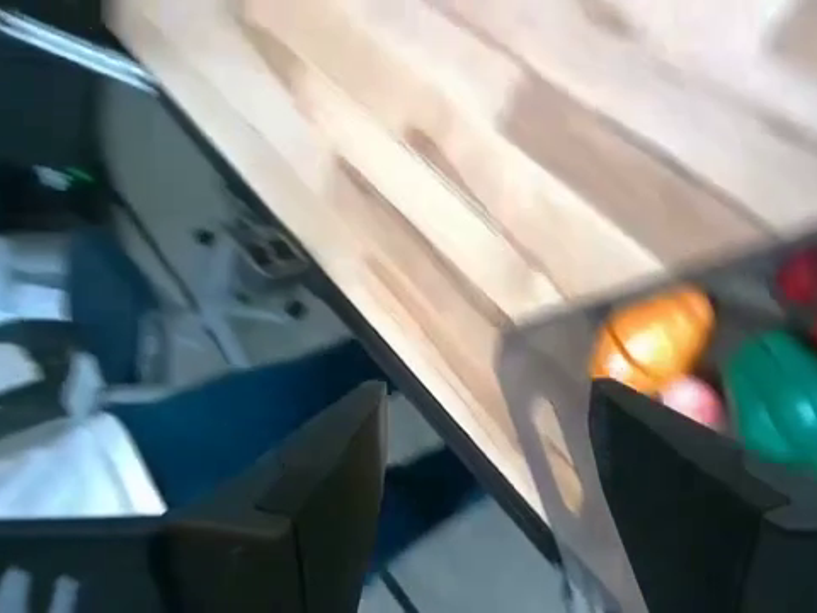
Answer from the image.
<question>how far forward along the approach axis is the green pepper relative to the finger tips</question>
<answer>0.091 metres</answer>
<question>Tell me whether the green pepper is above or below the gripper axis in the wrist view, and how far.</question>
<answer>Down 0.056 metres</answer>
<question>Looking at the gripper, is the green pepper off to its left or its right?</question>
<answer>Right</answer>
